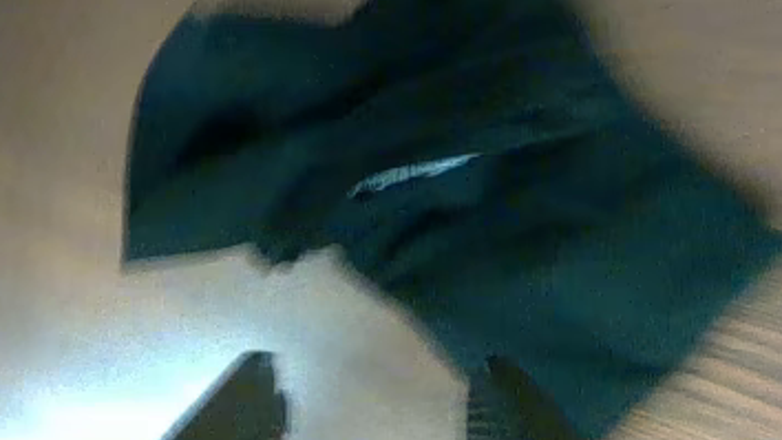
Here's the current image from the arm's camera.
Relative to the gripper, is the black cloth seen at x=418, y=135 on the left? True or false?
False.
From this vantage point, how far off is the black cloth? Answer in cm. No need to be exact. Leave out the unit.
35
